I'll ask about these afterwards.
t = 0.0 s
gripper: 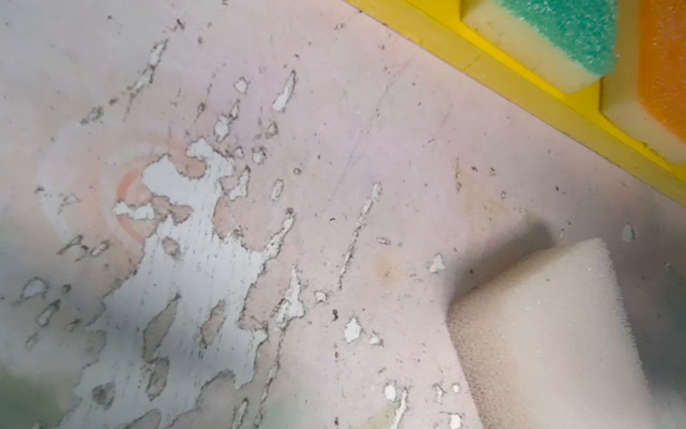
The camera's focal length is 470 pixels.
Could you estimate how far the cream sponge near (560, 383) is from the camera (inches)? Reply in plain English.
From the viewpoint of this photo, the cream sponge near (560, 383) is 6.9 inches away.
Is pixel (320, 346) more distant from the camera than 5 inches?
Yes
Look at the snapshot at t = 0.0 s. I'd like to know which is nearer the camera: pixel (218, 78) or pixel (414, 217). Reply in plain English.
Weighing pixel (218, 78) against pixel (414, 217) for camera distance, the nearer is pixel (218, 78).
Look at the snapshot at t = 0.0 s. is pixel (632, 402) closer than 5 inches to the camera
No
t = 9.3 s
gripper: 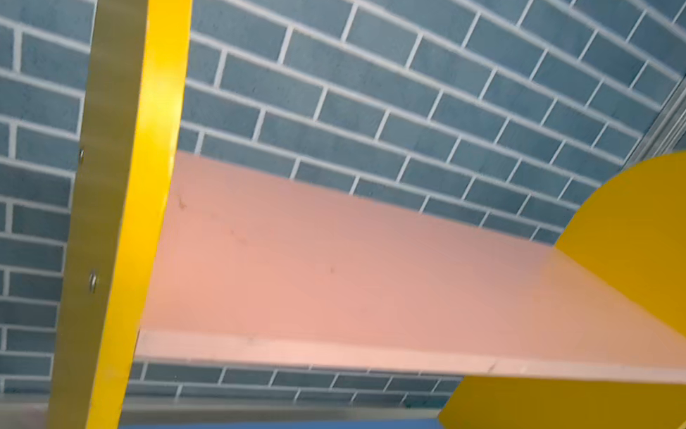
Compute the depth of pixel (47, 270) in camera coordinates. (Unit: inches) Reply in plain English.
Pixel (47, 270) is at a depth of 20.7 inches.
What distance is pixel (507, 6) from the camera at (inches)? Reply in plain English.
The distance from the camera to pixel (507, 6) comes out to 26.2 inches.
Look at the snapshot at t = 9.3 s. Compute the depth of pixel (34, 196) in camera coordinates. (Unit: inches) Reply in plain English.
The camera is separated from pixel (34, 196) by 19.3 inches.
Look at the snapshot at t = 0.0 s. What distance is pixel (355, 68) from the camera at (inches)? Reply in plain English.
In camera coordinates, pixel (355, 68) has a depth of 7.4 inches.
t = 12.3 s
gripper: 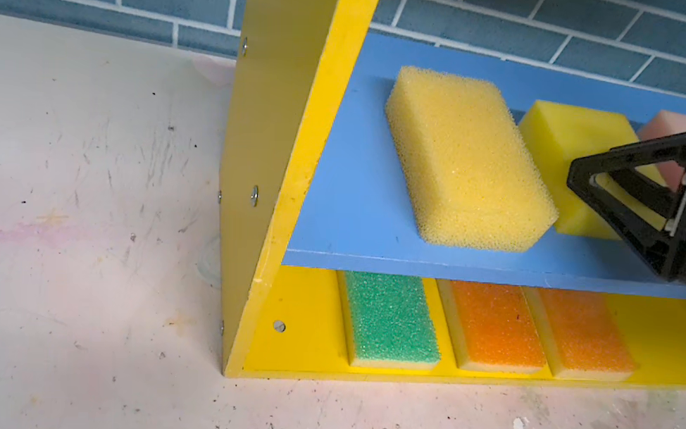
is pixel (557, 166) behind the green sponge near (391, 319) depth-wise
No
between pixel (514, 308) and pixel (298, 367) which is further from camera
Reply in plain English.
Between pixel (514, 308) and pixel (298, 367), the object deeper in the scene is pixel (514, 308).
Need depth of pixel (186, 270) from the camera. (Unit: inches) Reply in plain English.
Pixel (186, 270) sits 14.9 inches from the camera.
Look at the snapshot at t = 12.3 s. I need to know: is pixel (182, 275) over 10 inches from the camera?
Yes
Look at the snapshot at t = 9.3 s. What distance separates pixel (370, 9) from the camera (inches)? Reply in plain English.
The scene depth at pixel (370, 9) is 23.0 inches.
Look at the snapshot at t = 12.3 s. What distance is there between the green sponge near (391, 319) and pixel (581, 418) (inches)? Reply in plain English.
The actual distance between the green sponge near (391, 319) and pixel (581, 418) is close to 7.7 inches.
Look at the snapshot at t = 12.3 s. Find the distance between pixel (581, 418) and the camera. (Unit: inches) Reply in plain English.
From the lens, pixel (581, 418) is about 16.6 inches away.
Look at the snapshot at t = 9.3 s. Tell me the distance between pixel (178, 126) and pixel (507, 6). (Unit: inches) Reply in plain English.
Taking depth into account, pixel (178, 126) and pixel (507, 6) are 24.1 inches apart.
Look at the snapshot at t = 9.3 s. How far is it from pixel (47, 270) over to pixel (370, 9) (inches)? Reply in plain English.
The estimated distance from pixel (370, 9) to pixel (47, 270) is 18.4 inches.
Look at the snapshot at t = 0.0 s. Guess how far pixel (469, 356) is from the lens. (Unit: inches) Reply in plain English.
The distance between the lens and pixel (469, 356) is 7.3 inches.
